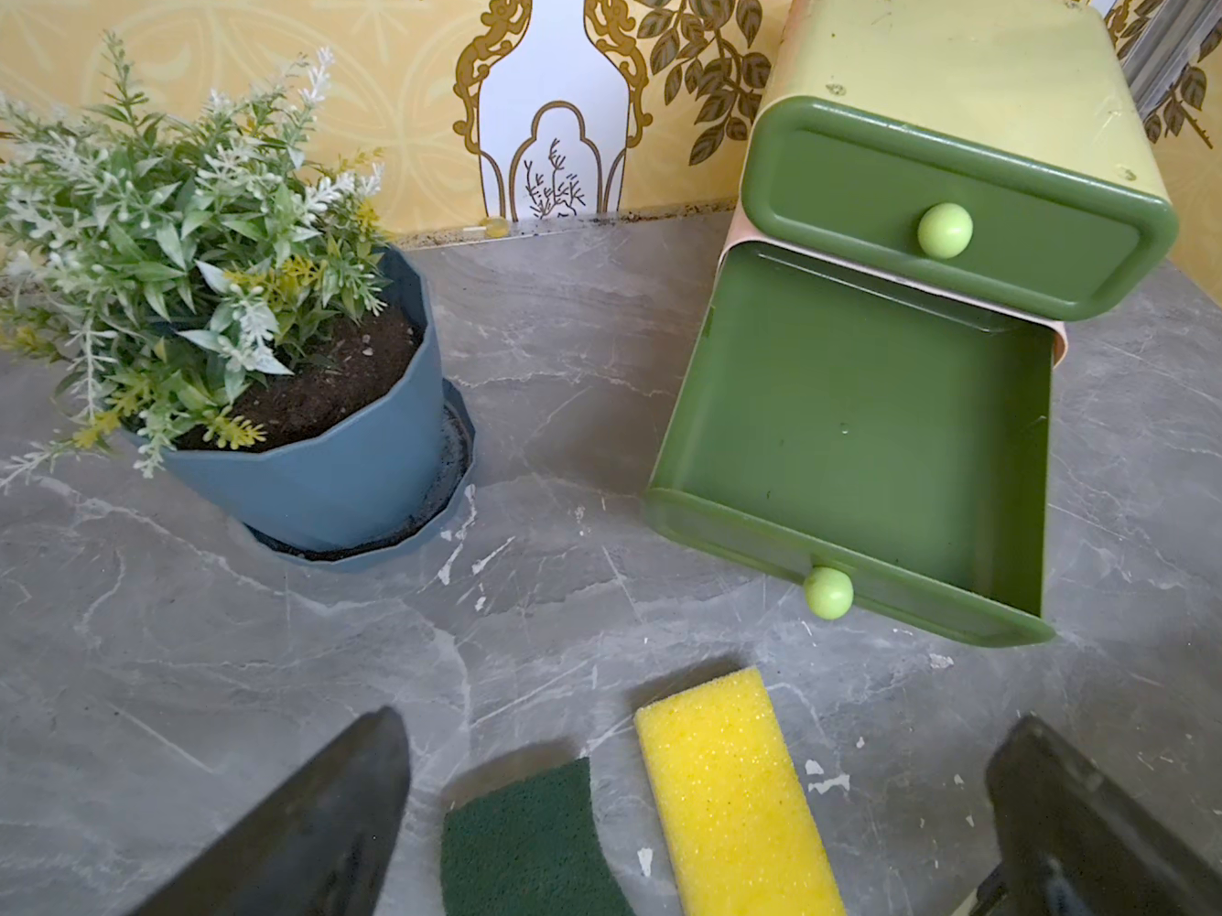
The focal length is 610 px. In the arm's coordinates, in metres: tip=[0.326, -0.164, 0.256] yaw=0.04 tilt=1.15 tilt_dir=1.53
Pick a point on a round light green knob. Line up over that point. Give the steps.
Round light green knob: pixel (948, 225)
Spot straight below the gripper: (604, 864)
Gap right in the picture ~ 0.132 m
Gap up in the picture ~ 0.217 m
Picture right, in the arm's axes = (cos(yaw), sin(yaw)) = (cos(0.04), sin(0.04)) = (0.999, 0.040)
Picture up, in the arm's axes = (-sin(yaw), cos(yaw)) = (-0.040, 0.999)
Move = gap right * picture right + gap up * picture up = 0.132 * (0.999, 0.040) + 0.217 * (-0.040, 0.999) = (0.123, 0.222) m
New position = tip + move = (0.326, -0.164) + (0.123, 0.222) = (0.449, 0.058) m
Length of the move = sqrt(0.123**2 + 0.222**2) = 0.254 m
Lined up to begin with (within 0.02 m)? 0.254 >= 0.02, so no
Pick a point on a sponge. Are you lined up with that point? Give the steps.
Sponge: pixel (765, 911)
Spot straight below the gripper: (604, 864)
Gap right in the picture ~ 0.073 m
Gap up in the picture ~ -0.015 m
Picture right, in the arm's axes = (cos(yaw), sin(yaw)) = (cos(0.04), sin(0.04)) = (0.999, 0.040)
Picture up, in the arm's axes = (-sin(yaw), cos(yaw)) = (-0.040, 0.999)
Move = gap right * picture right + gap up * picture up = 0.073 * (0.999, 0.040) + (-0.015) * (-0.040, 0.999) = (0.074, -0.012) m
New position = tip + move = (0.326, -0.164) + (0.074, -0.012) = (0.400, -0.176) m
Length of the move = sqrt(0.074**2 + (-0.012)**2) = 0.075 m
Lined up (within 0.02 m)? 0.075 >= 0.02, so no
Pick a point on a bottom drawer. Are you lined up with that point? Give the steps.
Bottom drawer: pixel (857, 443)
Spot straight below the gripper: (604, 864)
Gap right in the picture ~ 0.132 m
Gap up in the picture ~ 0.189 m
Picture right, in the arm's axes = (cos(yaw), sin(yaw)) = (cos(0.04), sin(0.04)) = (0.999, 0.040)
Picture up, in the arm's axes = (-sin(yaw), cos(yaw)) = (-0.040, 0.999)
Move = gap right * picture right + gap up * picture up = 0.132 * (0.999, 0.040) + 0.189 * (-0.040, 0.999) = (0.124, 0.194) m
New position = tip + move = (0.326, -0.164) + (0.124, 0.194) = (0.450, 0.030) m
Length of the move = sqrt(0.124**2 + 0.194**2) = 0.230 m
Lined up (within 0.02 m)? 0.230 >= 0.02, so no
